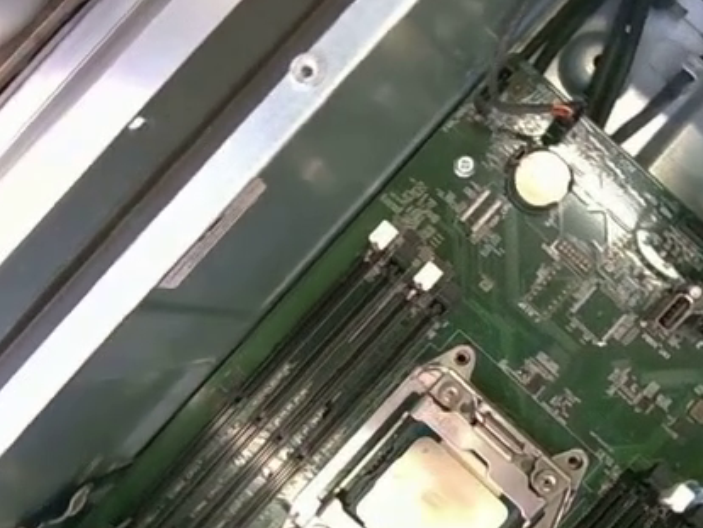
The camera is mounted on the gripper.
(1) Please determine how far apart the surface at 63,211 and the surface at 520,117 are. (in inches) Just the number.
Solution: 7.3
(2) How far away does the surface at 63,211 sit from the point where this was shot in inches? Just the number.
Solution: 3.9
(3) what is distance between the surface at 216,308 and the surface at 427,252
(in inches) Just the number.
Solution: 3.4
